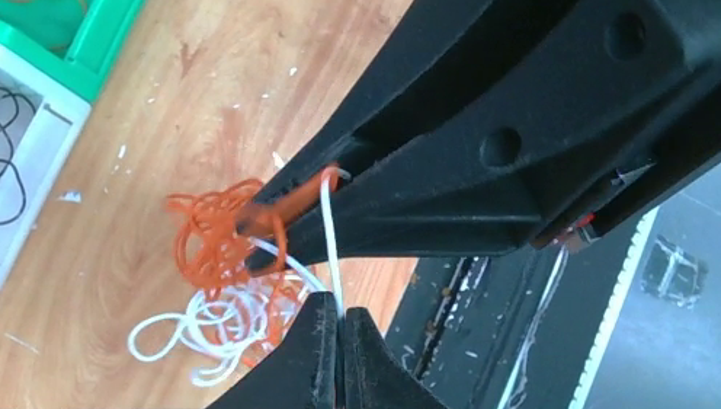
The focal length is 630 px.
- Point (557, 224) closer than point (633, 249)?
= yes
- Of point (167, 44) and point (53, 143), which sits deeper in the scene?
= point (167, 44)
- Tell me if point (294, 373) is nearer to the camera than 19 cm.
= yes
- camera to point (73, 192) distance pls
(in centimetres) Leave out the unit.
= 39
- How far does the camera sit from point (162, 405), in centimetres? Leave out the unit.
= 39
